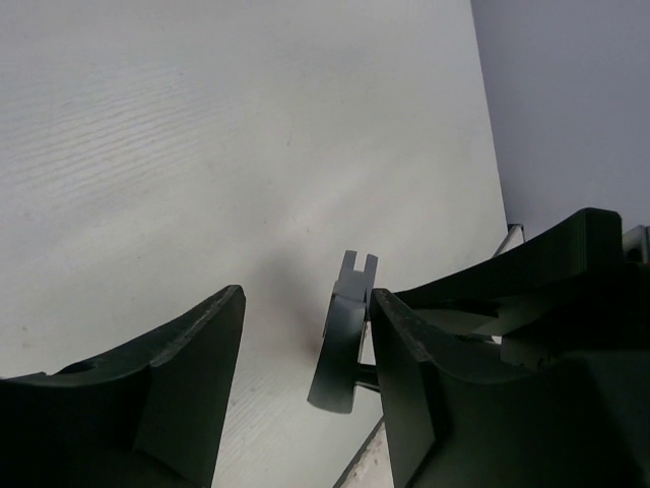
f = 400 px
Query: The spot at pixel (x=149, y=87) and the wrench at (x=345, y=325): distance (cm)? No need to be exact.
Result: 18
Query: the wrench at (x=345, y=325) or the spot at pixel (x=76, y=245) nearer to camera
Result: wrench at (x=345, y=325)
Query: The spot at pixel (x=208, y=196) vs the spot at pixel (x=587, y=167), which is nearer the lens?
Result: spot at pixel (x=208, y=196)
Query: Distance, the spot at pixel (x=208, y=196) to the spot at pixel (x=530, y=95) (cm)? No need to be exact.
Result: 52
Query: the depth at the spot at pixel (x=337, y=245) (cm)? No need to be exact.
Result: 34
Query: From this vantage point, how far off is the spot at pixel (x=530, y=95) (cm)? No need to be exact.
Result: 57
